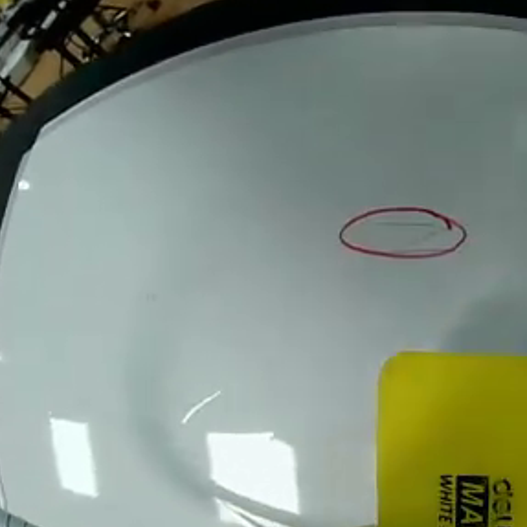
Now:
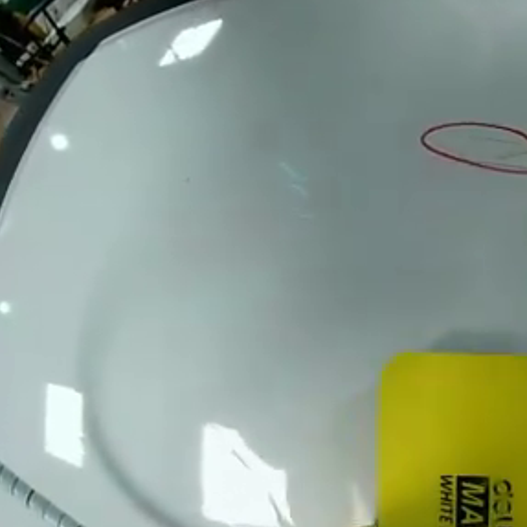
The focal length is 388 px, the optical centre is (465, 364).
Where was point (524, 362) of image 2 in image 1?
moved
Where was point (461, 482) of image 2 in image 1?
moved
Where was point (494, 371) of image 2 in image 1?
moved
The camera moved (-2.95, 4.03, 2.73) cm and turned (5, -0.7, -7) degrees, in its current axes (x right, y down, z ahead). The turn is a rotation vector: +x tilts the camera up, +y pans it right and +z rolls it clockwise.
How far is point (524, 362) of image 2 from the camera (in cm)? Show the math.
In image 1: it moved, so can't triangulate
Estimated depth ~ 9.3 cm
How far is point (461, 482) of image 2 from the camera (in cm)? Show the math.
In image 1: it moved, so can't triangulate
Estimated depth ~ 8.8 cm
